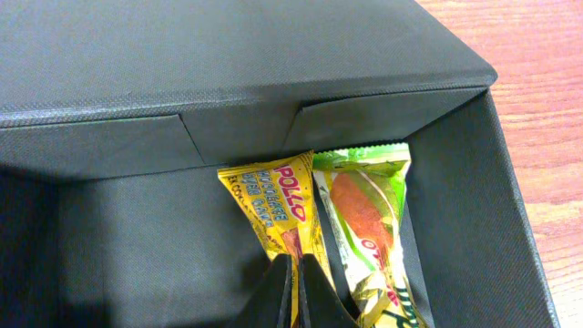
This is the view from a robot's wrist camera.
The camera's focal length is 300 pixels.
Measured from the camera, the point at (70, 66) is 0.10 m away.
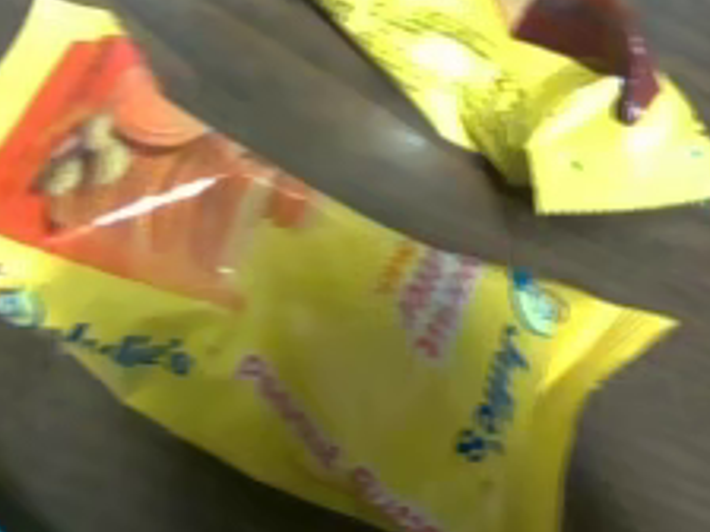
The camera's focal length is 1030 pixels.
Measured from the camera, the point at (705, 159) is 0.20 m away.
